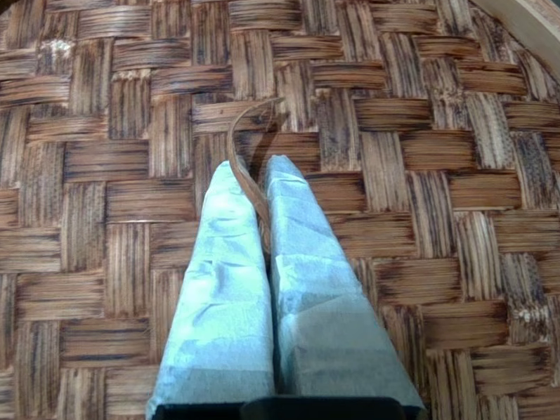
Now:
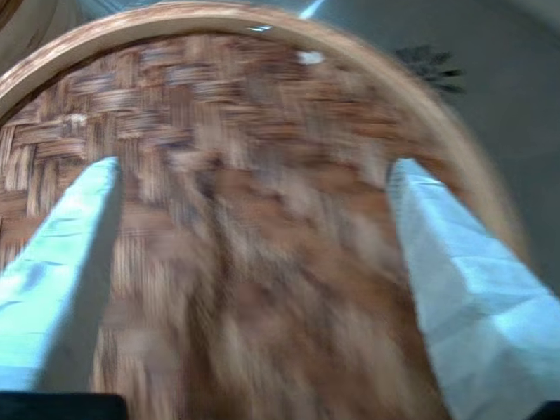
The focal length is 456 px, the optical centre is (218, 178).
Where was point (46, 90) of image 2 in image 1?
[16, 2]
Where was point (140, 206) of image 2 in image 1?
[145, 183]
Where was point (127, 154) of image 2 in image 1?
[128, 103]
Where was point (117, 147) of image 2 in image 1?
[114, 92]
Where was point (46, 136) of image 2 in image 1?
[13, 71]
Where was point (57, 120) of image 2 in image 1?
[31, 48]
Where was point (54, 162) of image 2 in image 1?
[23, 110]
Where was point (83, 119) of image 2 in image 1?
[66, 47]
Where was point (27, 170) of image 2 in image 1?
out of view
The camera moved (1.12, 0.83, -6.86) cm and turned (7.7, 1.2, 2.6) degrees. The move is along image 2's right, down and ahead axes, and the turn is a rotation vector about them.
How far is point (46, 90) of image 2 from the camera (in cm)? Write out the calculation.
In image 1: (16, 2)
Lens distortion: small
Without the rotation = (16, 2) rotated by (-7.7, -1.2, -2.6) degrees = (7, 77)
Disparity in x = 7 − 46 = -39 px
Pixels from centre = 7 − 218 = -211 px
Depth = (focal length × move right − pixels from centre × move ahead) ÷ disparity = (456 × 1.12 − (-211) × (-6.86)) ÷ (-39) = (510.72 − 1447.46) ÷ (-39) = -936.74 ÷ (-39) = 24.0 cm
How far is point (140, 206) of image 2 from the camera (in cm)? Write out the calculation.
In image 1: (145, 183)
Lens distortion: small
Without the rotation = (145, 183) rotated by (-7.7, -1.2, -2.6) degrees = (136, 248)
Disparity in y = 248 − 206 = 42 px
Pixels from centre = 248 − 178 = 70 px
Depth = (focal length × move down − pixels from centre × move ahead) ÷ disparity = (456 × 0.83 − 70 × (-6.86)) ÷ 42 = (378.48 − (-480.2)) ÷ 42 = 858.68 ÷ 42 = 20.4 cm
